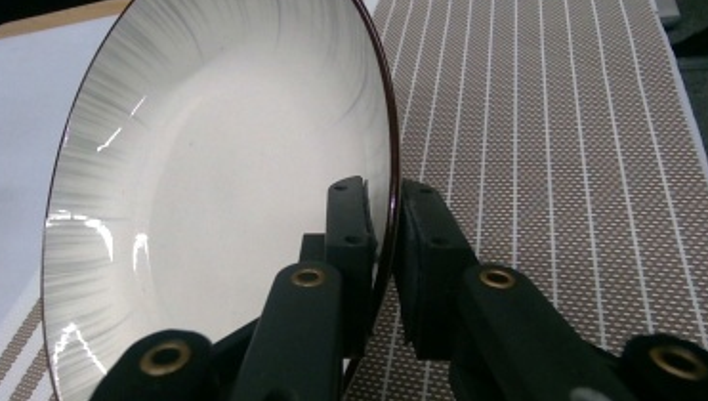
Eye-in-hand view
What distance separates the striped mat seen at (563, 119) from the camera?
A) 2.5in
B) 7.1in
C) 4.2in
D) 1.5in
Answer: B) 7.1in
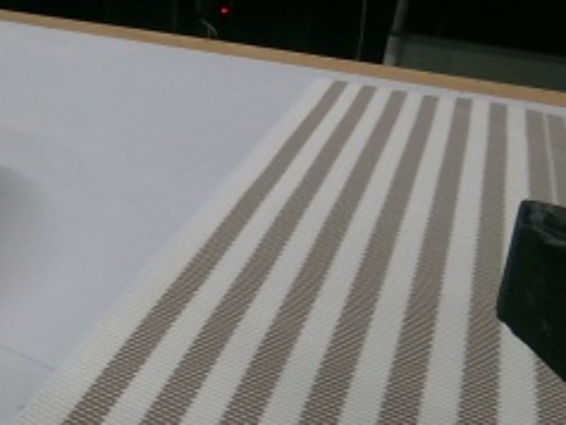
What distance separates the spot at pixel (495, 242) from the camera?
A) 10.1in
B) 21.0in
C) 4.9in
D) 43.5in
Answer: A) 10.1in
